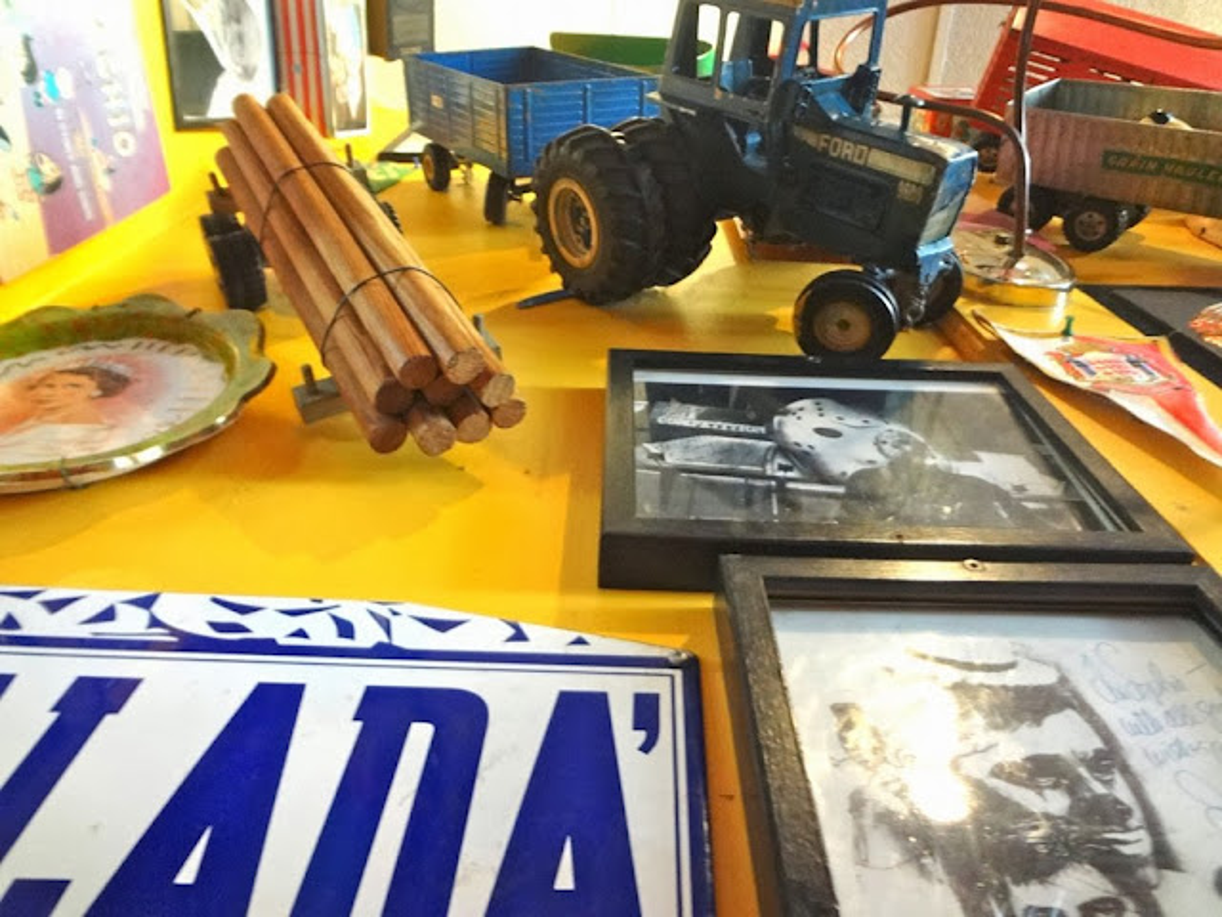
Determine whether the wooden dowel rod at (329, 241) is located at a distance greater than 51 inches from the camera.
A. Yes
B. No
B
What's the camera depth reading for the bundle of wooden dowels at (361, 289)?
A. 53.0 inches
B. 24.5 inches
B
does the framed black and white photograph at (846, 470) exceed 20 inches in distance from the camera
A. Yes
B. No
A
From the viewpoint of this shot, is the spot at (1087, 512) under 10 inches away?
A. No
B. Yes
A
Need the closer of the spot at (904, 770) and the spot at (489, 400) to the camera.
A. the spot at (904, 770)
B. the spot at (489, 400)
A
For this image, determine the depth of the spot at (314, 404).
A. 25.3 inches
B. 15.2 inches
A
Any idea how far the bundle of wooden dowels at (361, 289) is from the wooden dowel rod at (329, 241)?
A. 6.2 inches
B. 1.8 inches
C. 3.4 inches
B
